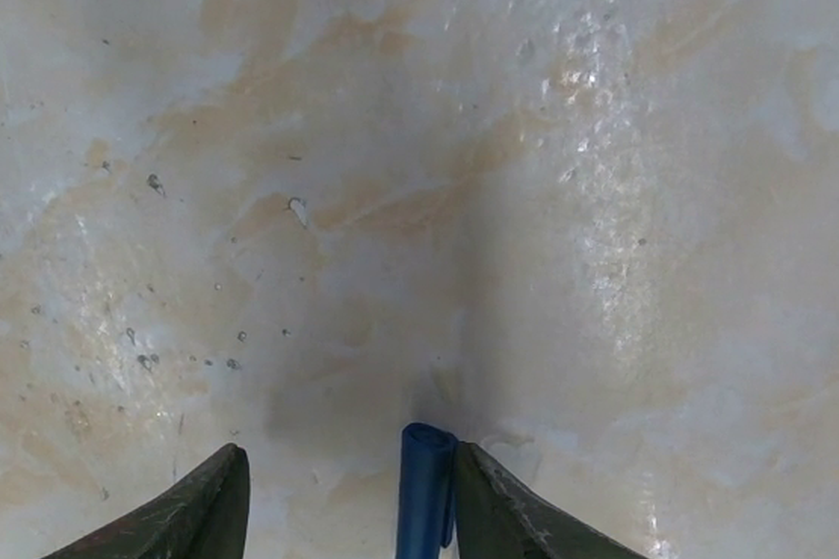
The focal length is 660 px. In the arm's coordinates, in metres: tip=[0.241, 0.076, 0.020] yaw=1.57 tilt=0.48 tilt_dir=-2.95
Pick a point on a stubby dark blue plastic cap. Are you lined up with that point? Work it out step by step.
Stubby dark blue plastic cap: pixel (428, 444)
Going straight down, the gripper lands at: (356, 436)
Offset right in the image ≈ 0.018 m
Offset up in the image ≈ 0.003 m
Image right, in the arm's axes = (cos(yaw), sin(yaw)) = (cos(1.57), sin(1.57)) = (0.001, 1.000)
Image up, in the arm's axes = (-sin(yaw), cos(yaw)) = (-1.000, 0.001)
Move = offset right * image right + offset up * image up = 0.018 * (0.001, 1.000) + 0.003 * (-1.000, 0.001) = (-0.003, 0.018) m
New position = tip + move = (0.241, 0.076) + (-0.003, 0.018) = (0.238, 0.094) m
Length of the move = sqrt((-0.003)^2 + 0.018^2) = 0.018 m
Lined up (within 0.02 m)? 0.018 < 0.02, so yes
